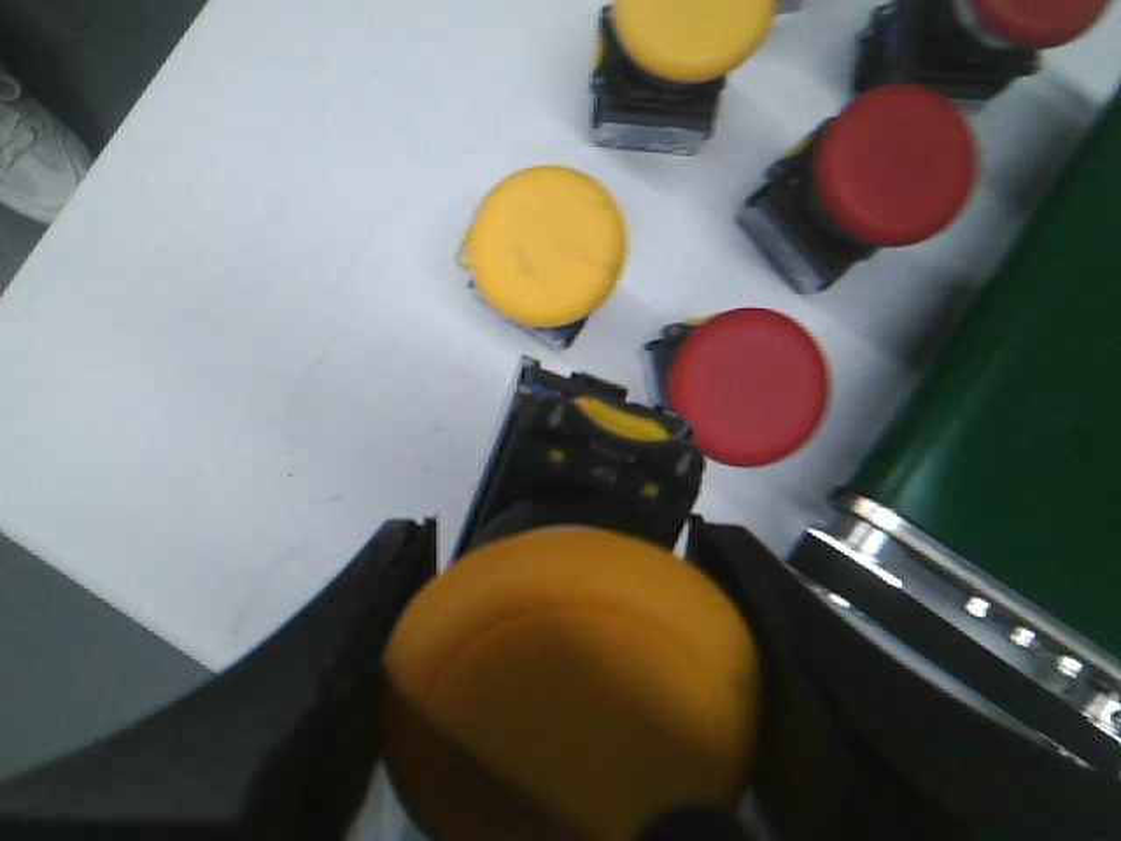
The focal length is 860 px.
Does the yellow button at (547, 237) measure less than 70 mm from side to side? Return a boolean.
true
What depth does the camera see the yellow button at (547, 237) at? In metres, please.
0.204
